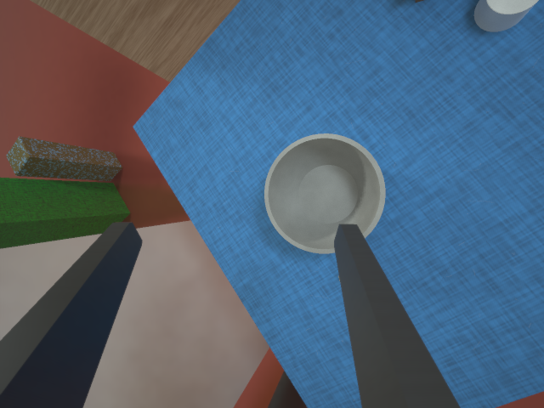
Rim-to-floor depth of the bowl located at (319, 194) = 0.05 meters
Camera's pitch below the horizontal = 70°
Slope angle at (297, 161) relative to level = 66°
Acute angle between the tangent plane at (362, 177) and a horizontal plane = 59°
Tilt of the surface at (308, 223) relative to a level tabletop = 55°
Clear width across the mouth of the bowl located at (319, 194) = 0.10 meters
